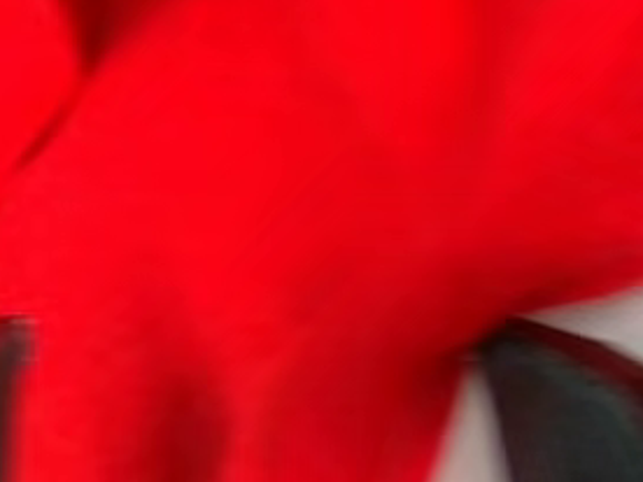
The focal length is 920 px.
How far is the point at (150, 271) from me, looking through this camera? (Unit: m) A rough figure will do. 0.13 metres.
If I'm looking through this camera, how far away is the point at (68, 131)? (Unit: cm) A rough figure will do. 15 centimetres.
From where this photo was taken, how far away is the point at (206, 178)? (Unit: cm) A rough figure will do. 12 centimetres.
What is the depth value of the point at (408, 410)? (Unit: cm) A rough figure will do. 10 centimetres.
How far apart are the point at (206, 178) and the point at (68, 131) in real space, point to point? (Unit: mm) 37 millimetres.
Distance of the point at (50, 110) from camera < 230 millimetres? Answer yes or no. Yes.
